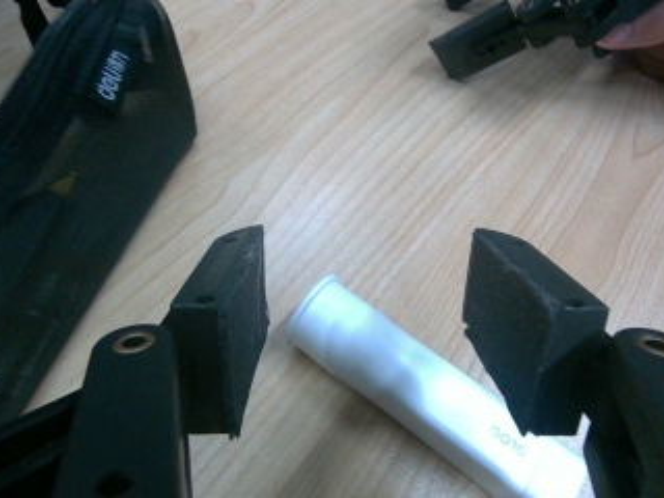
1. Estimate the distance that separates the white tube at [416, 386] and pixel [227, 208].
10.2 cm
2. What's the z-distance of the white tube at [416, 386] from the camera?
Its depth is about 12.9 cm.
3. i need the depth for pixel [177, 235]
About 17.5 cm from the camera.
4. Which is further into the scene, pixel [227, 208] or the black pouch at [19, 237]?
I'd go with pixel [227, 208].
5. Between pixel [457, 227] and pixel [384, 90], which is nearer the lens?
I'd say pixel [457, 227].
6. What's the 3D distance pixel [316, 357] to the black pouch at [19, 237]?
Best guess: 8.4 cm.
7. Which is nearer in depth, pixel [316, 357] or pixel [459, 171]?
Pixel [316, 357] is closer.
